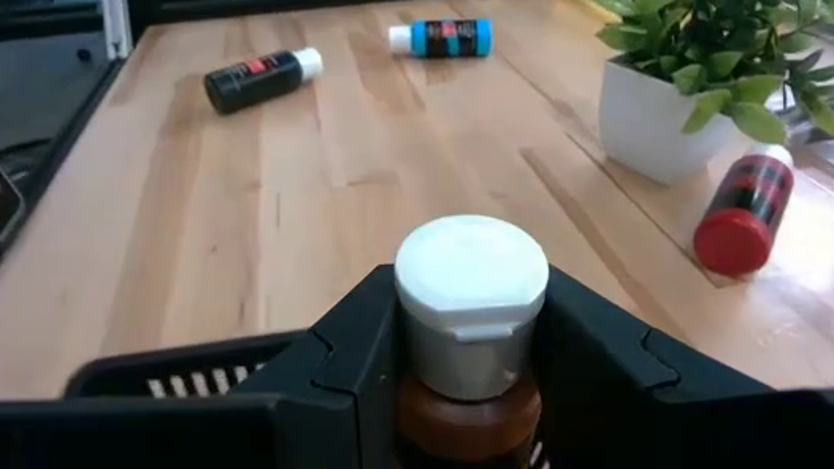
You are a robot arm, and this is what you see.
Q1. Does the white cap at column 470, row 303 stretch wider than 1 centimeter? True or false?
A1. True

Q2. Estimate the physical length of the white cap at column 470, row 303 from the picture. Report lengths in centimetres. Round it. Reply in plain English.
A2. It's 3 centimeters long.

